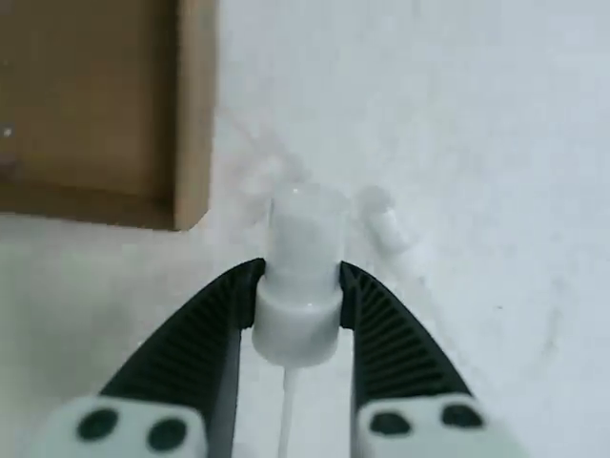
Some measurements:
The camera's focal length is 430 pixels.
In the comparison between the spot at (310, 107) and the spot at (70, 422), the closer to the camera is the spot at (70, 422).
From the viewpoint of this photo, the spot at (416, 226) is 242 millimetres away.
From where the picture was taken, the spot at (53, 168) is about 231 millimetres away.
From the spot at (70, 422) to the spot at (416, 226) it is 199 millimetres.
